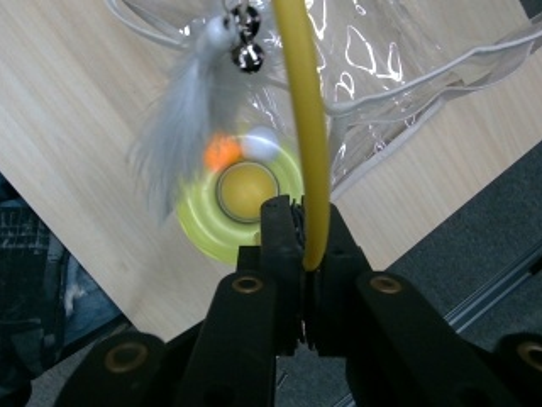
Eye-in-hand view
Prompt: I'd like to know the distance between the surface at <48, 243> and the surface at <456, 321>.
Response: approximately 46.9 inches

Prompt: I'd like to know the distance between the surface at <156, 53> and the surface at <532, 228>.
Response: approximately 50.7 inches

Prompt: I'd like to know the distance between the surface at <392, 155> and the surface at <7, 70>.
Response: approximately 16.6 inches

Prompt: From the camera, how far is the surface at <532, 228>?
Response: approximately 47.3 inches

Prompt: The surface at <7, 70> or the surface at <392, 155>: which one is nearer the camera?
Response: the surface at <7, 70>

